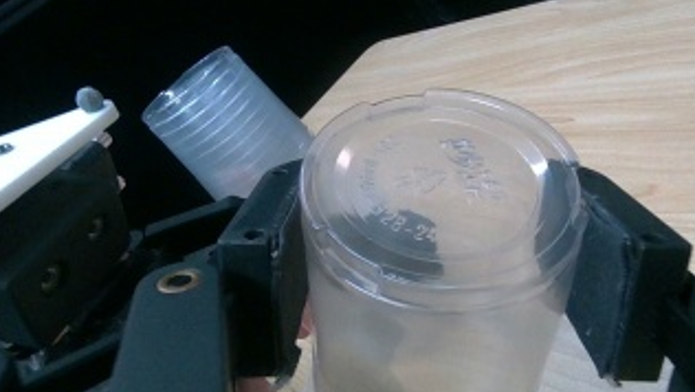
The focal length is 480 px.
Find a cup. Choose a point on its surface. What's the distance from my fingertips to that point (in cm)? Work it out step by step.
Where the fingertips would meet: pixel (419, 212), depth ≈ 11.2 cm
Cup: pixel (445, 214), depth ≈ 8.7 cm
Forward = object depth − fingertip depth = 8.7 − 11.2 = -2.5 cm
Right of the fingertips ≈ 0.3 cm
Down from the fingertips ≈ -0.1 cm
Total distance = √(forward² + right² + down²) = √((-2.5)² + 0.3² + (-0.1)²) = 2.5 cm
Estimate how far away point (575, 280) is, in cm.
9.2
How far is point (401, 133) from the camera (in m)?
0.104
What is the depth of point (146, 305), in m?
0.064
